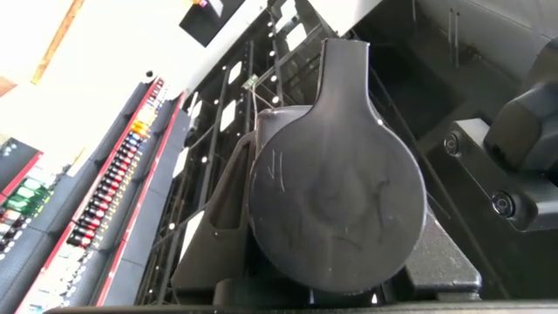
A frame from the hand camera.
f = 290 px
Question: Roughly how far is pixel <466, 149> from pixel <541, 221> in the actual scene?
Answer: 0.068 m.

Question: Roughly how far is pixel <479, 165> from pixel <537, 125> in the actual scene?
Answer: 0.045 m.

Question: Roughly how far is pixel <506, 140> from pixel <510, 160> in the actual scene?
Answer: 0.015 m.

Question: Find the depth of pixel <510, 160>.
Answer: 0.203 m.

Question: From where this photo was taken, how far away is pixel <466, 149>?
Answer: 0.230 m.

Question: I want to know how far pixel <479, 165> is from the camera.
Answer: 0.218 m.

